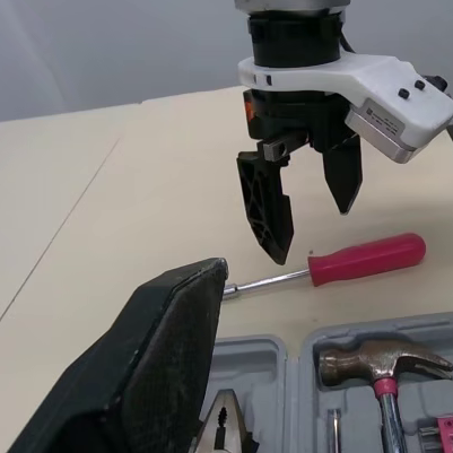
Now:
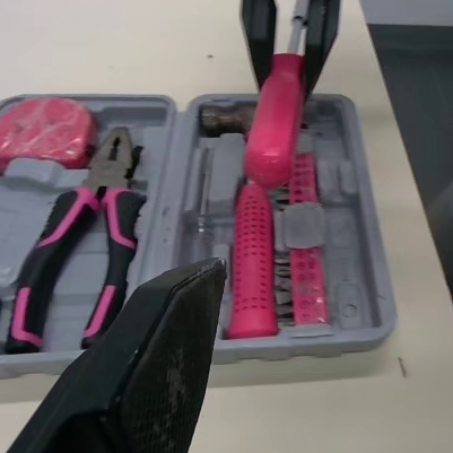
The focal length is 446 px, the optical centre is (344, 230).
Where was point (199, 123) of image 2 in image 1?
[316, 374]
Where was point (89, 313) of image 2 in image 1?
out of view
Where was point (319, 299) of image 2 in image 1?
out of view
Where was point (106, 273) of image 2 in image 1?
out of view
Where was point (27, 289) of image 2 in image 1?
out of view
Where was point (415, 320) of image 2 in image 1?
out of view
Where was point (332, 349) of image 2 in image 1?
out of view
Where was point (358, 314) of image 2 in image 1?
out of view
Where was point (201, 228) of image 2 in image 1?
out of view
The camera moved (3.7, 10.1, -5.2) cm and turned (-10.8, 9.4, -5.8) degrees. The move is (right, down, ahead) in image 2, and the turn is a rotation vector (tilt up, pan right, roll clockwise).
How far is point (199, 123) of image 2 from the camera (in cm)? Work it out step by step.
Match in image 1: (316, 374)
Lens distortion: small
Corrected for the turn = (316, 374) rotated by (10.8, -9.4, 5.8) degrees = (234, 281)
Disparity in y = 281 - 123 = 158 px
Pixels from centre = 281 - 230 = 51 px
Depth = (focal length · move down - pixels from centre · move ahead) / disparity = (446 · 10.1 - 51 · (-5.2)) / 158 = (4504.6 - (-265.2)) / 158 = 4769.8 / 158 = 30.2 cm
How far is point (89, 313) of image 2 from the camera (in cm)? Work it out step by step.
Match in image 1: out of view, so can't triangulate
Depth ≈ 21.6 cm
